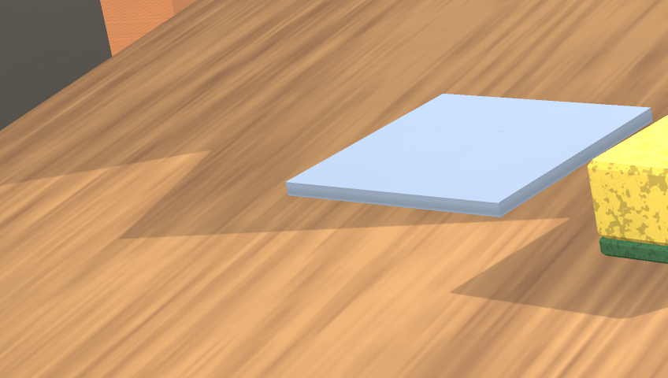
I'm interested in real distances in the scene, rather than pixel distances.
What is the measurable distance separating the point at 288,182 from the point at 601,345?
21.8 centimetres

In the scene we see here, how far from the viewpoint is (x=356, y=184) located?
99.7 cm

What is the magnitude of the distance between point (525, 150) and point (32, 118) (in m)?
0.27

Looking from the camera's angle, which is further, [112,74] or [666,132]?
[112,74]

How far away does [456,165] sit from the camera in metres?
1.00

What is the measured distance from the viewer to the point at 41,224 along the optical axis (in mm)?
1037

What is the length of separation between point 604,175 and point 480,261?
2.28 inches

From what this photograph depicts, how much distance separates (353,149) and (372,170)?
1.21 inches

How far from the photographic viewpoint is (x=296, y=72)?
1.17 metres

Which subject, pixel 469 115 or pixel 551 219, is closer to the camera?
pixel 551 219

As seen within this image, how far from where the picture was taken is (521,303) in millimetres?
872

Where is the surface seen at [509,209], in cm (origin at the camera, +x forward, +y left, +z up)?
(95.6, -6.3, -0.7)

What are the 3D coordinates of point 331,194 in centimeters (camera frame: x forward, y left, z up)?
(100.2, 0.1, -0.2)

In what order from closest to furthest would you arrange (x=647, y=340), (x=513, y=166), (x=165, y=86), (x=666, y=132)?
(x=647, y=340) < (x=666, y=132) < (x=513, y=166) < (x=165, y=86)

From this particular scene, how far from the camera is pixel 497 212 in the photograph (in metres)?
0.95

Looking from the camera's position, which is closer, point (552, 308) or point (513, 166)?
point (552, 308)

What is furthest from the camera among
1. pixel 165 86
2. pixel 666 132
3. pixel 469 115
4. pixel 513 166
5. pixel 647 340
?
pixel 165 86

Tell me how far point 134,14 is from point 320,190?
260.6cm

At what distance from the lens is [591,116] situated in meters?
1.02

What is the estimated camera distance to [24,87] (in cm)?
433.4

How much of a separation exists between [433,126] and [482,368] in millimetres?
234

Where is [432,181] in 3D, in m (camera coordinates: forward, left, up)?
(0.985, -0.036, 0.003)

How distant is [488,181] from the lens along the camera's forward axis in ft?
3.19
